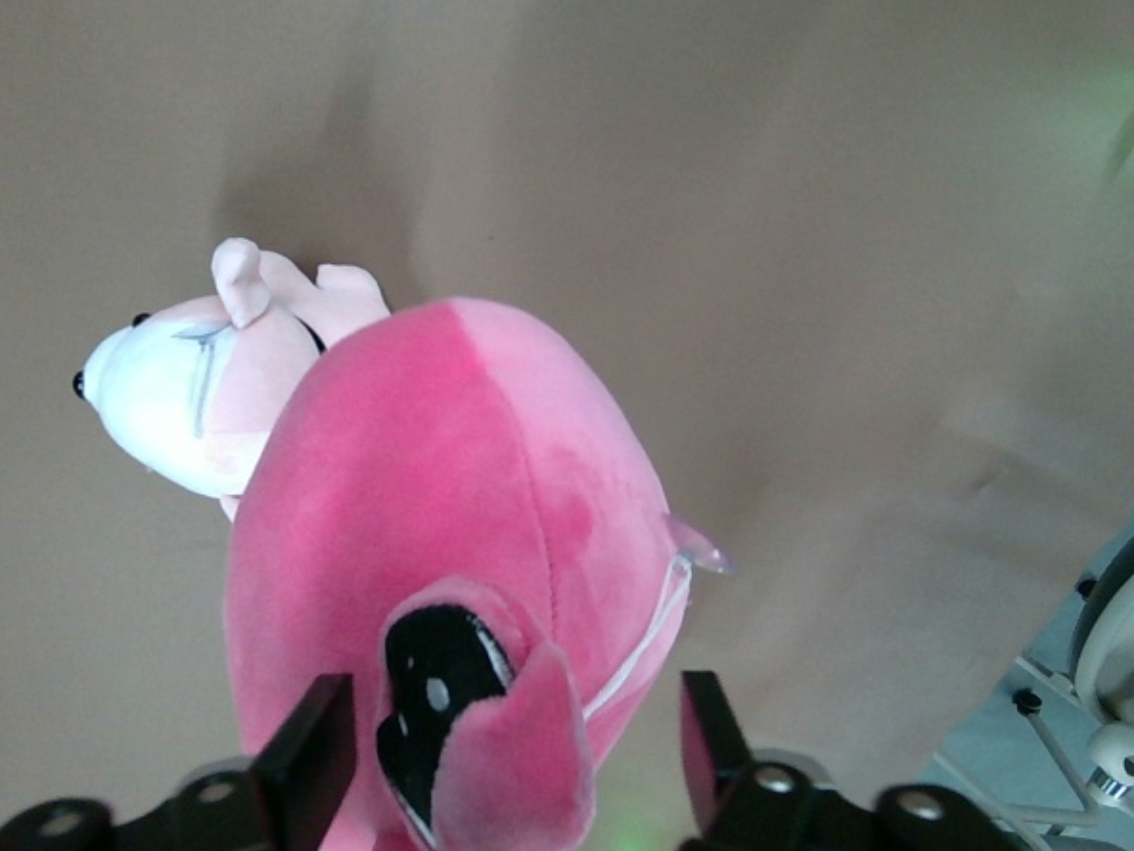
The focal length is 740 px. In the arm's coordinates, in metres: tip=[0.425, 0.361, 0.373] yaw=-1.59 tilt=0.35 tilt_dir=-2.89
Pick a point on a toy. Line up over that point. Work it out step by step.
Toy: pixel (192, 382)
Spot straight below the gripper: (516, 698)
Error right in the picture ≈ -0.138 m
Error up in the picture ≈ -0.002 m
Picture right, in the arm's axes = (cos(yaw), sin(yaw)) = (cos(-1.59), sin(-1.59)) = (-0.019, -1.000)
Picture up, in the arm's axes = (-sin(yaw), cos(yaw)) = (1.000, -0.019)
Move = error right × picture right + error up × picture up = -0.138 × (-0.019, -1.000) + (-0.002) × (1.000, -0.019) = (0.001, 0.138) m
Target = tip + move = (0.425, 0.361) + (0.001, 0.138) = (0.426, 0.499) m
Distance to move = √(0.001² + 0.138²) = 0.138 m
Lined up before the move (within 0.02 m)? 0.138 ≥ 0.02, so no
